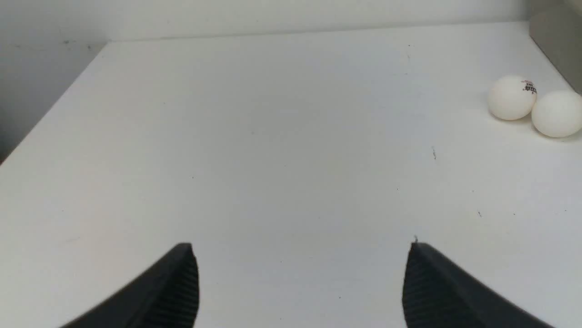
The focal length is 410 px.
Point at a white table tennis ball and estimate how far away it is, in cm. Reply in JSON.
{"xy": [512, 98], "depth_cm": 35.8}
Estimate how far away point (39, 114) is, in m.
0.677
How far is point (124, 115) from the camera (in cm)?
41.9
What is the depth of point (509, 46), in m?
0.492
